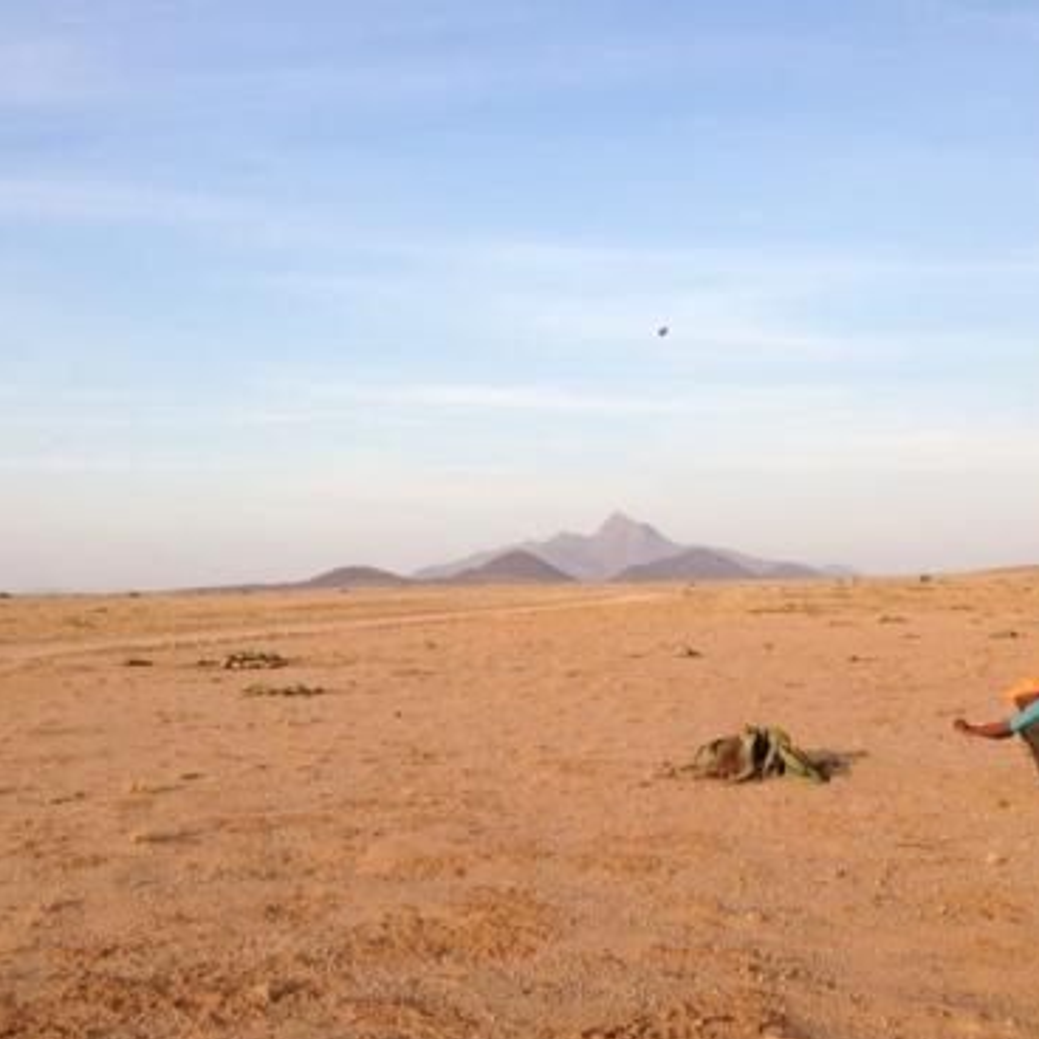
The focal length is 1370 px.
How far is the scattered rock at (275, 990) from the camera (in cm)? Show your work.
Edge pixels: (250, 996), (307, 984)
Real span ≈ 26.8 cm
Apparent span = sqrt((307 - 250)^2 + (996 - 984)^2) = 58 px
Depth = focal length * real span / apparent span = 1370 * 26.8 / 58 = 633.0 cm
